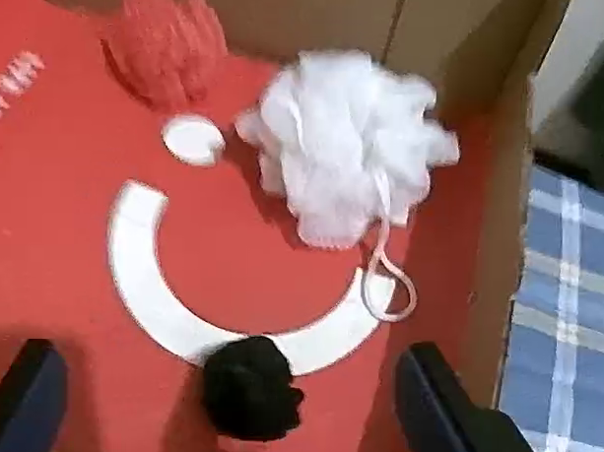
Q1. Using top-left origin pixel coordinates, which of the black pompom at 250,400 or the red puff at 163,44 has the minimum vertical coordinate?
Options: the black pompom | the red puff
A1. the red puff

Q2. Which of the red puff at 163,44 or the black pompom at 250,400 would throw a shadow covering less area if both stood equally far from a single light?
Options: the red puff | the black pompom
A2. the black pompom

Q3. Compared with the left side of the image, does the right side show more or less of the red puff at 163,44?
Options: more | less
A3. less

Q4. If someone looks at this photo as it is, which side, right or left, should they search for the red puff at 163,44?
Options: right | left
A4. left

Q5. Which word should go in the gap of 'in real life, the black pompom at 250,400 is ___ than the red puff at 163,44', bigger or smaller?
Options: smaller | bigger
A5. smaller

